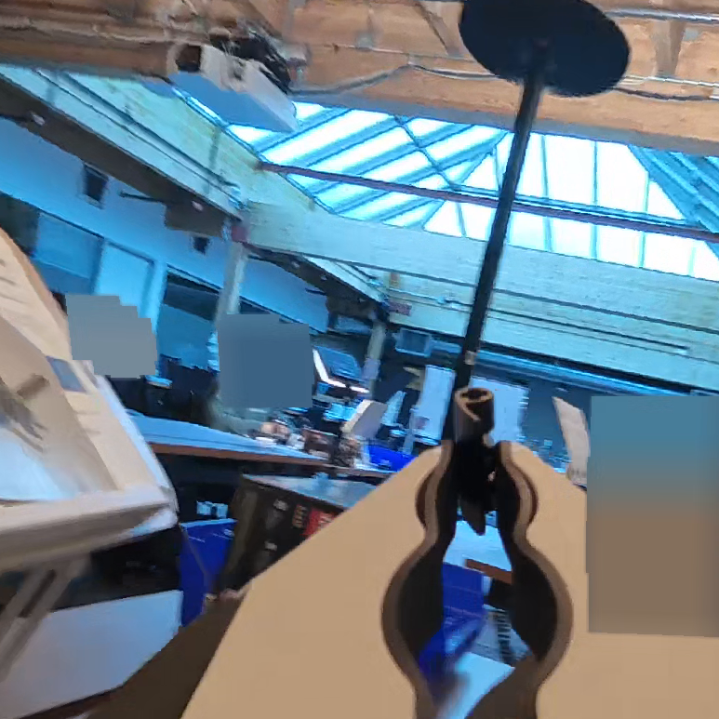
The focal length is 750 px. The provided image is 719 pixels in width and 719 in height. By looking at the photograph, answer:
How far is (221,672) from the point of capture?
8.1cm

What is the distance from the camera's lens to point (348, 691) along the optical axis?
0.076 meters

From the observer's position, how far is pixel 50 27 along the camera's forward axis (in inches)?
228.32

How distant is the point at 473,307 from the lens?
1.836 meters

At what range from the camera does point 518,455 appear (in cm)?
12.4

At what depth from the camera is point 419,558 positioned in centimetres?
9.8
